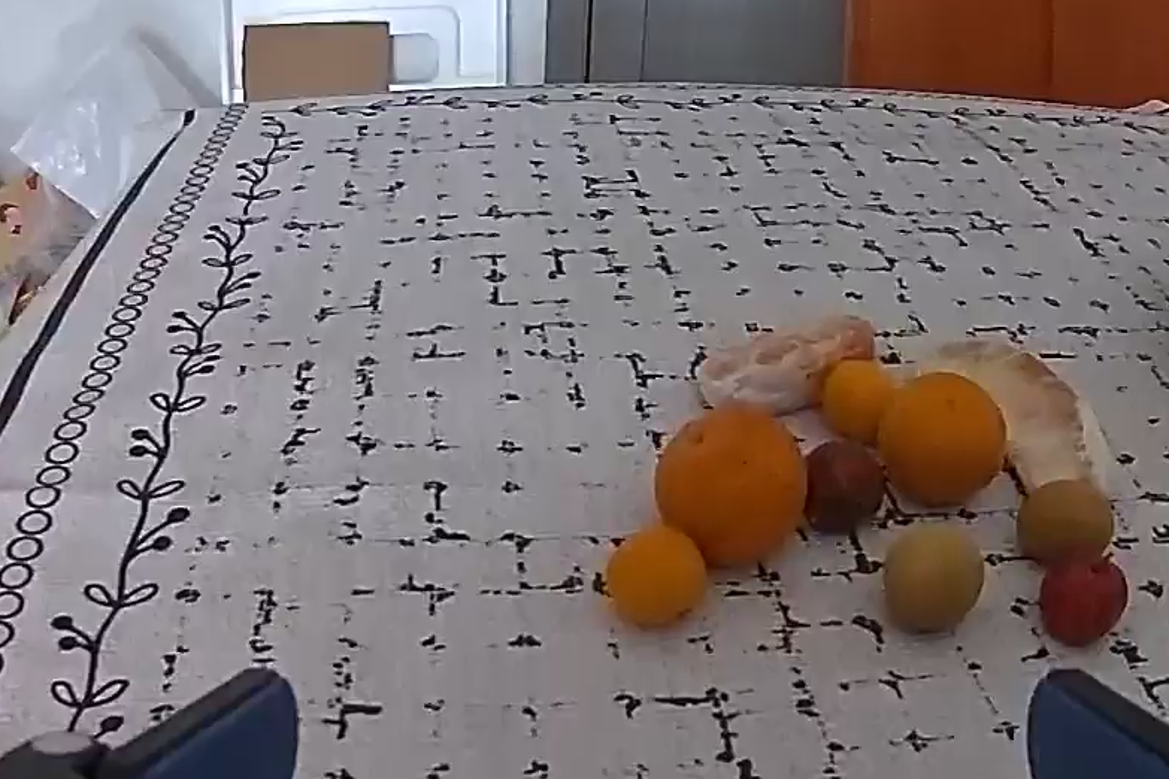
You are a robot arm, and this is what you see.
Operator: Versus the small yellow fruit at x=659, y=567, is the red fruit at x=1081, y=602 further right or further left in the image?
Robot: Right
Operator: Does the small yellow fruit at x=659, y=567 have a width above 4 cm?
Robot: No
